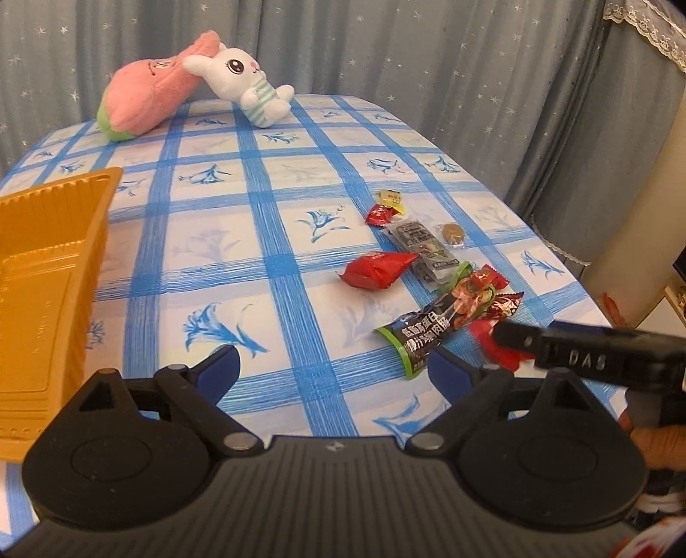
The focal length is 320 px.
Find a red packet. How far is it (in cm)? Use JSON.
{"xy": [377, 268], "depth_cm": 25.5}
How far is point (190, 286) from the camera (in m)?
0.247
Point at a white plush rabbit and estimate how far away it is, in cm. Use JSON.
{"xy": [247, 82], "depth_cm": 42.3}
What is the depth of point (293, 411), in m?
0.188
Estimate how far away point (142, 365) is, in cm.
19.0
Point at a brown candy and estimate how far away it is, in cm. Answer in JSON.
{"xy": [452, 234], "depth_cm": 32.9}
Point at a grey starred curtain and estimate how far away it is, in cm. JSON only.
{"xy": [386, 47], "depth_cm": 70.3}
